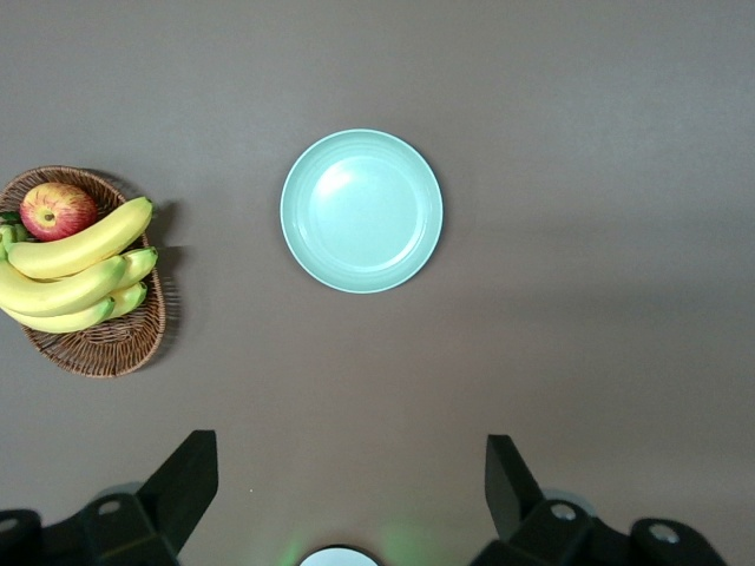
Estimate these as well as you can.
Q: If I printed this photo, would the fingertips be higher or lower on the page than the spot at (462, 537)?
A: higher
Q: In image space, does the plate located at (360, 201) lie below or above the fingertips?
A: above
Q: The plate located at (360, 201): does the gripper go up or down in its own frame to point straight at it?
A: up
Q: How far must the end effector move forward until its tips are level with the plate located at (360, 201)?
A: 16.7 in
